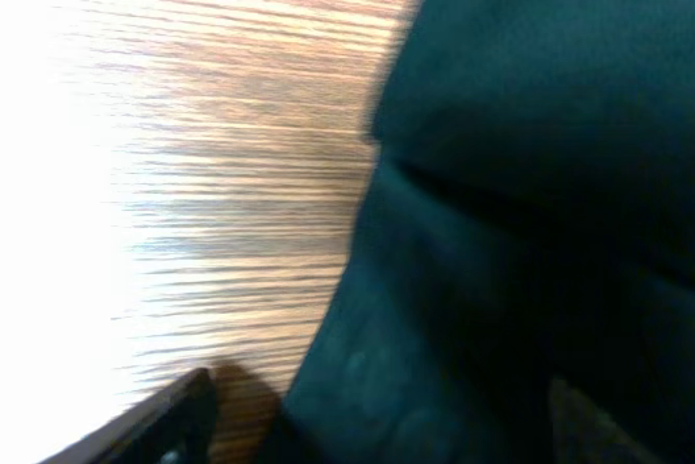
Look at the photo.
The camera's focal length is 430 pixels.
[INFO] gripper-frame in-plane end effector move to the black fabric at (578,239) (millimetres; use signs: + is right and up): (+54, +20)
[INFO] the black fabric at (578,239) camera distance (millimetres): 118
